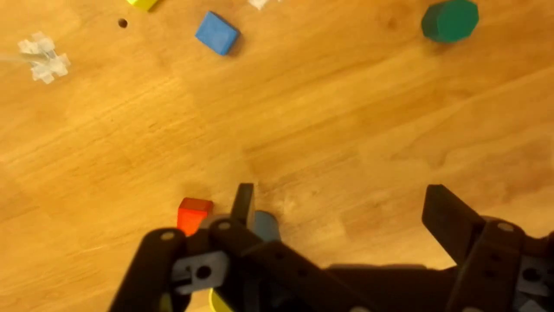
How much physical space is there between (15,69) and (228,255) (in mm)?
398

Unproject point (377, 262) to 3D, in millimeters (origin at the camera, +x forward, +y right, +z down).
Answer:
(443, 138, 146)

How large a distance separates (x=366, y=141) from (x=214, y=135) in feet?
0.604

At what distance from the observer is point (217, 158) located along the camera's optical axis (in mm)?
392

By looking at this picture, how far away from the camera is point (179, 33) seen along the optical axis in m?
0.342

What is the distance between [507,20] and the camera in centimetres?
33.5

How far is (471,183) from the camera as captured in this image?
40.1cm

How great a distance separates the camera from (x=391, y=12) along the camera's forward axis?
33.3 centimetres

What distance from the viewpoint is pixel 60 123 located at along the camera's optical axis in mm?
378

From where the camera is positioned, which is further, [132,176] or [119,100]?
[132,176]

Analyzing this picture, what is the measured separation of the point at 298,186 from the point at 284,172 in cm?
2.6

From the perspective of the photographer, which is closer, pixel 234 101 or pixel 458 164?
pixel 234 101

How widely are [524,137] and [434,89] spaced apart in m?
0.129

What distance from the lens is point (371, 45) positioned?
0.345 metres

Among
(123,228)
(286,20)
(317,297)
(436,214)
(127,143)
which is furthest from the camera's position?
(123,228)

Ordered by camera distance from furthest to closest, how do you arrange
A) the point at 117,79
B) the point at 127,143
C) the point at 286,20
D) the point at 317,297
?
the point at 127,143
the point at 117,79
the point at 286,20
the point at 317,297

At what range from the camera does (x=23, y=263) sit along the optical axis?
1.467ft

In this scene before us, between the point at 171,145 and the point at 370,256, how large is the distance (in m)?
0.304

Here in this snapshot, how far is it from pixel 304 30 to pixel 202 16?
0.109 m

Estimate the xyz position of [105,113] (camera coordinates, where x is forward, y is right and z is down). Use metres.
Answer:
(0.373, -0.203, -0.052)

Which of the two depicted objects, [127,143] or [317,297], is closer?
[317,297]

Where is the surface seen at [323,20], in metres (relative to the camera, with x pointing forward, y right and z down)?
(0.337, 0.047, -0.146)

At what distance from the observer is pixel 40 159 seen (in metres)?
0.393
